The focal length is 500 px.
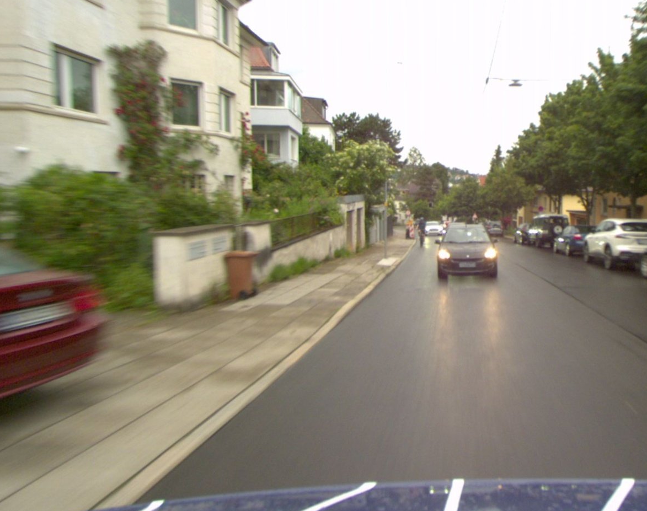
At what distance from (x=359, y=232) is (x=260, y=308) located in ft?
53.0

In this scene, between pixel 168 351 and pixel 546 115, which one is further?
pixel 546 115

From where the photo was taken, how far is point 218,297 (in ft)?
33.4

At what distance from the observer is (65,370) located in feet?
14.9

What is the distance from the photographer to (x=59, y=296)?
182 inches

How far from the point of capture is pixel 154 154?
16.9 metres

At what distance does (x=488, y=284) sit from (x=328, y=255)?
698cm

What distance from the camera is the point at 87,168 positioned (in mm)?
14831

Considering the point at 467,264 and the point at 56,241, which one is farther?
the point at 467,264

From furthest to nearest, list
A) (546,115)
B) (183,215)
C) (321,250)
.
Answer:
(546,115), (321,250), (183,215)

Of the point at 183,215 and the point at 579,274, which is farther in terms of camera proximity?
the point at 579,274

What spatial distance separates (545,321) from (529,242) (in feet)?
79.1

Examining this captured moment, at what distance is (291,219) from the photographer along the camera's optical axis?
17430 millimetres

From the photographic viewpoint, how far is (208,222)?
1252 cm

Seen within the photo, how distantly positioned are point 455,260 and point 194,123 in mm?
9664

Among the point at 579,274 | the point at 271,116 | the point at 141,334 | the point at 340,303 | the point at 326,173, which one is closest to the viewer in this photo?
the point at 141,334

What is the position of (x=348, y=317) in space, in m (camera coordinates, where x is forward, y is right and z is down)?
(8.99, 0.54, 1.07)

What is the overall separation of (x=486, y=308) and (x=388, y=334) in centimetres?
262

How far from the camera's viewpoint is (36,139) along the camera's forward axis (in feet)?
43.5

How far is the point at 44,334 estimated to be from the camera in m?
4.40

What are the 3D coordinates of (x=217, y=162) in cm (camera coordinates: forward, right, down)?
(1790, -318, -307)

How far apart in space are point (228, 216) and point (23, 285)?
25.3ft

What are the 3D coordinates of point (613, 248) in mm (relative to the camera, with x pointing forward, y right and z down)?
(13858, 8938, -151)
